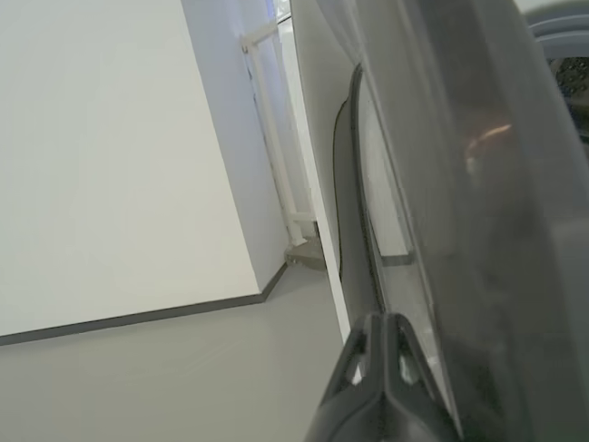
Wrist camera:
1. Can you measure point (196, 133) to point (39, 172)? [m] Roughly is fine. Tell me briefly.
A string stretched from point (196, 133) to point (39, 172) would measure 0.6 m.
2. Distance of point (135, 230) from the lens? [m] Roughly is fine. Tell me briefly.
In camera coordinates, point (135, 230) has a depth of 1.7 m.
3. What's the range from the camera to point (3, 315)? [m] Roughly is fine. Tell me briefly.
Point (3, 315) appears at a camera distance of 1.9 m.
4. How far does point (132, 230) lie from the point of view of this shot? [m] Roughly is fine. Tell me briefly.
Point (132, 230) is at a depth of 1.7 m.
